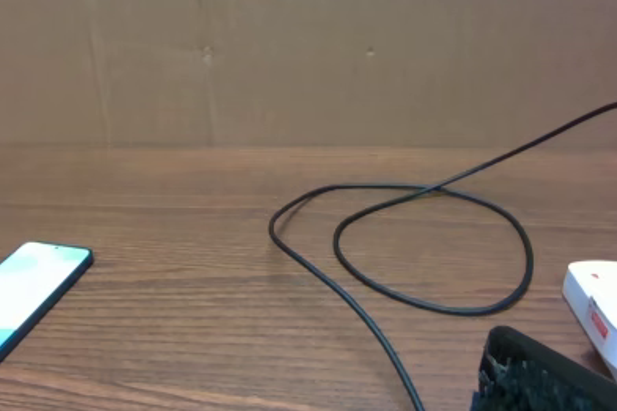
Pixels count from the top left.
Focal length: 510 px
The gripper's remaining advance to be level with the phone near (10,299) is 24 cm.
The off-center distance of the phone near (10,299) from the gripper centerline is 18 cm left.
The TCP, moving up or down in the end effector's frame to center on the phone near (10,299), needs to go 19 cm down.
